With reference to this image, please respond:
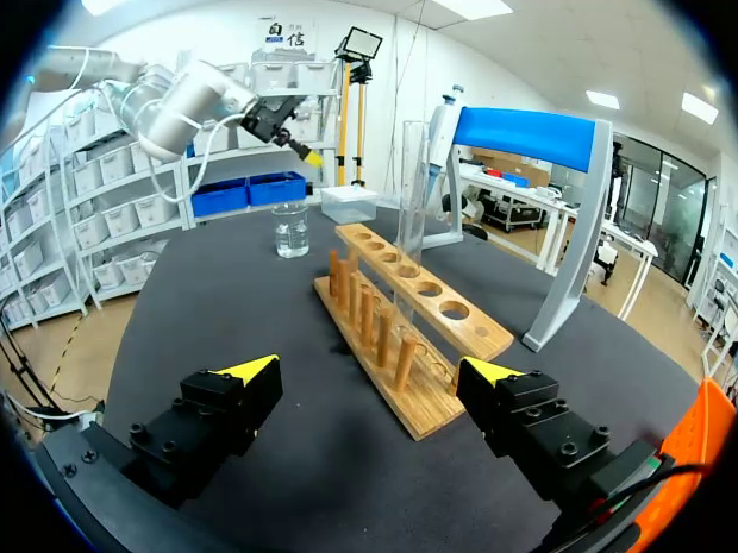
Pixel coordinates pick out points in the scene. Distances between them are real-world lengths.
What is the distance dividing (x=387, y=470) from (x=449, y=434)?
57 mm

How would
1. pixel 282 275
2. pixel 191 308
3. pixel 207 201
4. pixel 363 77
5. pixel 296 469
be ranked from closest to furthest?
pixel 296 469 < pixel 191 308 < pixel 282 275 < pixel 207 201 < pixel 363 77

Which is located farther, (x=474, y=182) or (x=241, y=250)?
(x=474, y=182)

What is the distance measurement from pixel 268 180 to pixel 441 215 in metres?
1.994

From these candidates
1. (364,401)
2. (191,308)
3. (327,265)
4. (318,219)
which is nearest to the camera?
(364,401)

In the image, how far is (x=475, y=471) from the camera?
131 mm

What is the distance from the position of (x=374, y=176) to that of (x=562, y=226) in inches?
74.78

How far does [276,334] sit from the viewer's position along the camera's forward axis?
0.858 ft

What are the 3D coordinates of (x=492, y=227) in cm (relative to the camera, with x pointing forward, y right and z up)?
(306.0, 166.2, 65.4)

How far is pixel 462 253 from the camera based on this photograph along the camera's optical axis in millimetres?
457

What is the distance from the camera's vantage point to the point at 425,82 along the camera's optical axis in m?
2.228

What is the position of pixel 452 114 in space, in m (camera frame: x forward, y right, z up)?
(0.306, 0.126, 0.243)

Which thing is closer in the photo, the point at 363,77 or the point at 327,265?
the point at 327,265

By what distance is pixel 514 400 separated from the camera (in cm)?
6.3

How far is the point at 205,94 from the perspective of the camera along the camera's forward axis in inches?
9.45

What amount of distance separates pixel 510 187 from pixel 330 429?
1.967 m

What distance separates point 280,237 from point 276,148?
1.424 metres

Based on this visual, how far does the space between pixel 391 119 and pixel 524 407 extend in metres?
2.827

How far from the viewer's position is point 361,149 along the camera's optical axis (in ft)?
6.278

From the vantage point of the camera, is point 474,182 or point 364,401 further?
point 474,182

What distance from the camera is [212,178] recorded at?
1.795m

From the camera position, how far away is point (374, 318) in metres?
0.266

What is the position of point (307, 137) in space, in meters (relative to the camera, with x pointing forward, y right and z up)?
(1.541, -0.435, 0.979)
